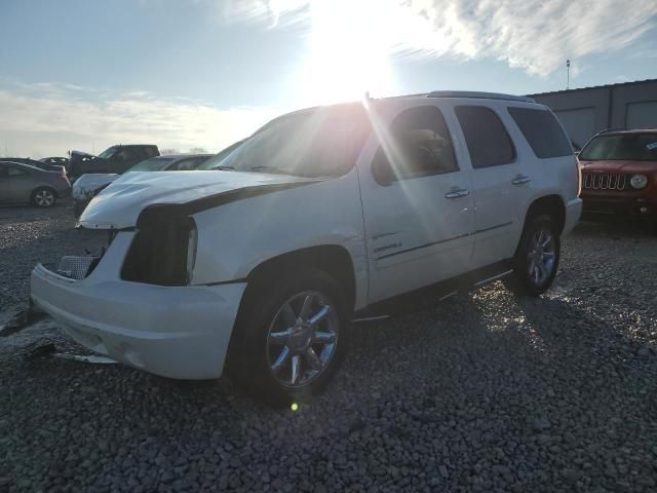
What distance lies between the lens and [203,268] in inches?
100

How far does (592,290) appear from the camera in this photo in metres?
5.32

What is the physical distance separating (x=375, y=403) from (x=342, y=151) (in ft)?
5.48

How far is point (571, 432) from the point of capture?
2.73 metres

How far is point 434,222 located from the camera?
365 cm

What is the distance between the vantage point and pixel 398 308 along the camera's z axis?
354cm

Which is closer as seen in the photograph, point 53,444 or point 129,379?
point 53,444

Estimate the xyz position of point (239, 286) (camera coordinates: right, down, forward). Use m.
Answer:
(-0.47, 0.21, 2.61)

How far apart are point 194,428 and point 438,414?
142 centimetres

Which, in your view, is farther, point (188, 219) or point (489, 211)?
point (489, 211)

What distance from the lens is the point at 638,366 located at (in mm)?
3529

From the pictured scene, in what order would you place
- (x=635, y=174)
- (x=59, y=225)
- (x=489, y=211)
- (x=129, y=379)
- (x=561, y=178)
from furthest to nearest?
(x=59, y=225), (x=635, y=174), (x=561, y=178), (x=489, y=211), (x=129, y=379)

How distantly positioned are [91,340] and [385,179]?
6.71ft

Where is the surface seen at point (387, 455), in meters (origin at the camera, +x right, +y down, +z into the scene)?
(0.31, 1.08, 2.58)

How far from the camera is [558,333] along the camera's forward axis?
4145mm

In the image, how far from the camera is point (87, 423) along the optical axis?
112 inches

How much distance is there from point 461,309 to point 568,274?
2097 millimetres

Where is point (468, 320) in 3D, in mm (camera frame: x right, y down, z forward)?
(1254, 666, 4449)

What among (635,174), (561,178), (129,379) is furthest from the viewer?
(635,174)

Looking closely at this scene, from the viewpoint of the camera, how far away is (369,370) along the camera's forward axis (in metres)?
3.53

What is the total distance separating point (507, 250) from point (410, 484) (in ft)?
9.06

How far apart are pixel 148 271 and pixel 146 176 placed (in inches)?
42.4

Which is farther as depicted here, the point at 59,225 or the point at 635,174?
the point at 59,225
